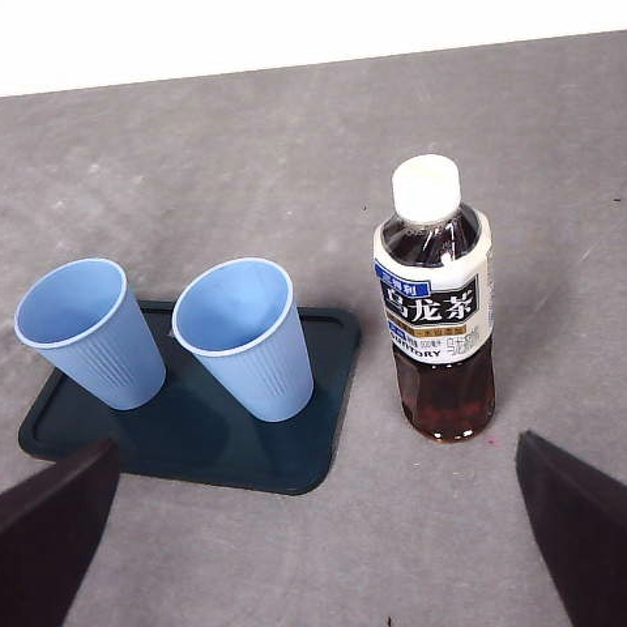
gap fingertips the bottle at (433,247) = 17.2 centimetres
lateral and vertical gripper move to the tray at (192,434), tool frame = 9.5 centimetres left and 17.7 centimetres down
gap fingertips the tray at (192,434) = 34.4 centimetres
